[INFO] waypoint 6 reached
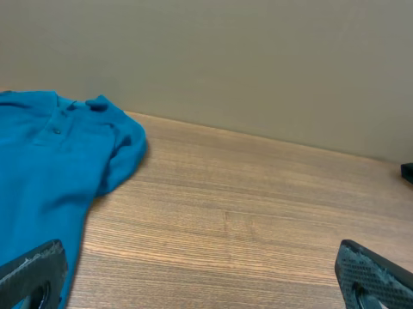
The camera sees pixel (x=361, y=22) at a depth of 51.2 centimeters.
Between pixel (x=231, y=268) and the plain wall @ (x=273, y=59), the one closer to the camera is pixel (x=231, y=268).
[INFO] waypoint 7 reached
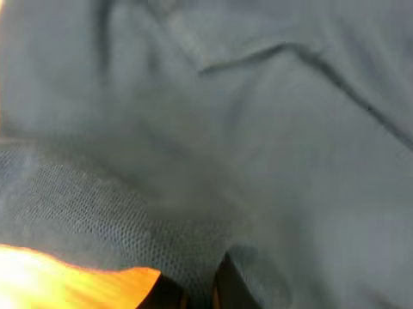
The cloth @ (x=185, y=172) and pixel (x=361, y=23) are 20.9 centimeters apart.
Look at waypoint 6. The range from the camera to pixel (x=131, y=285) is 26.3 centimeters.
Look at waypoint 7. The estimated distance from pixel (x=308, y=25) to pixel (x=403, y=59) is 9.9 centimeters.
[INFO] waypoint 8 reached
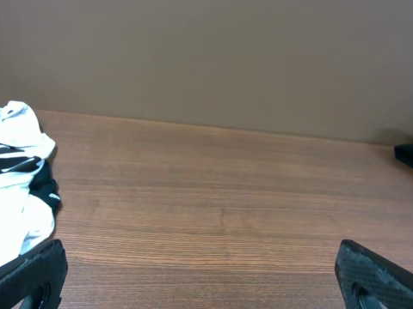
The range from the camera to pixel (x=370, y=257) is 7.8 centimeters.
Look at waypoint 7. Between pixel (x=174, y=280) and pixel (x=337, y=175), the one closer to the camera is pixel (x=174, y=280).
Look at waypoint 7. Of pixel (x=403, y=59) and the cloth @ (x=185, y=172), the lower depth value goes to the cloth @ (x=185, y=172).
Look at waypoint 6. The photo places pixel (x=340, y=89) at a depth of 58.7 centimeters.
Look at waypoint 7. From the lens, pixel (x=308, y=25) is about 24.6 centimeters away.
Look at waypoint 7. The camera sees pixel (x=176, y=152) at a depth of 21.5 centimeters.
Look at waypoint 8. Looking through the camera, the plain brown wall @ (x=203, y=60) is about 54.9 centimeters away.
